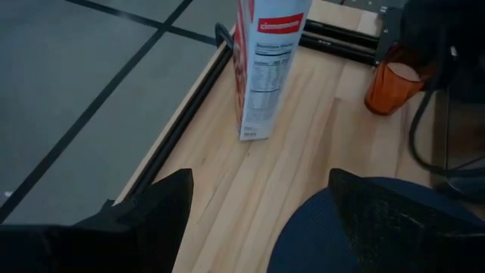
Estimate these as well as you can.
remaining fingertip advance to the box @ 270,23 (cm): 16
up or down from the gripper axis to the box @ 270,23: up
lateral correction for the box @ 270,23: right
